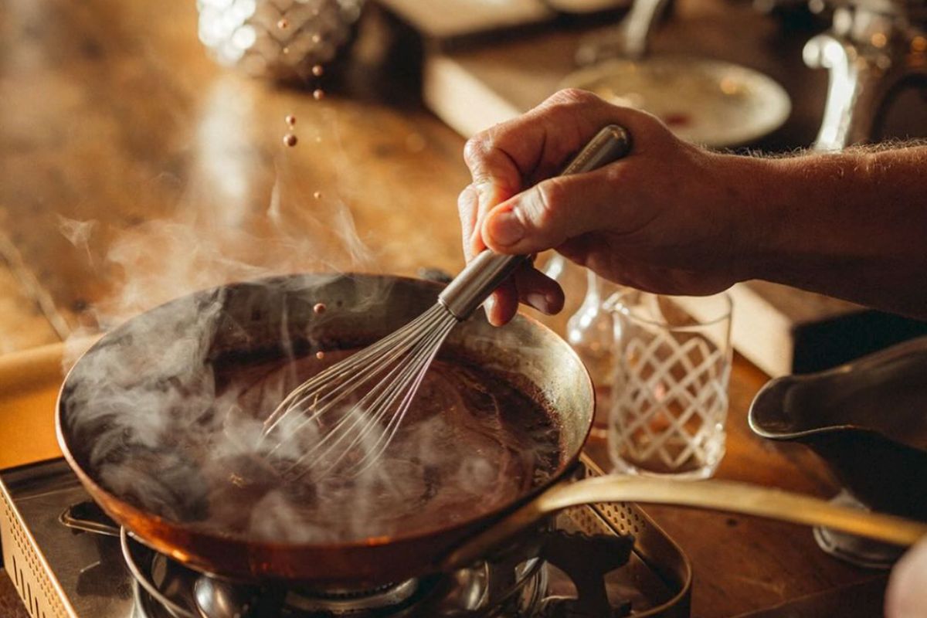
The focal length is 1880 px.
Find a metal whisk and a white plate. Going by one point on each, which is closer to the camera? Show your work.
Metal whisk: pixel (393, 364), depth ≈ 89.7 cm
White plate: pixel (692, 96), depth ≈ 135.7 cm
Depths: 89.7 < 135.7
Answer: metal whisk
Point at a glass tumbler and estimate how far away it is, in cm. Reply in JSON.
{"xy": [669, 382], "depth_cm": 102.3}
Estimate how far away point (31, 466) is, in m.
0.91
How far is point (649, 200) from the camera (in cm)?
86.7
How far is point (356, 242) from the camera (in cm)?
120.4
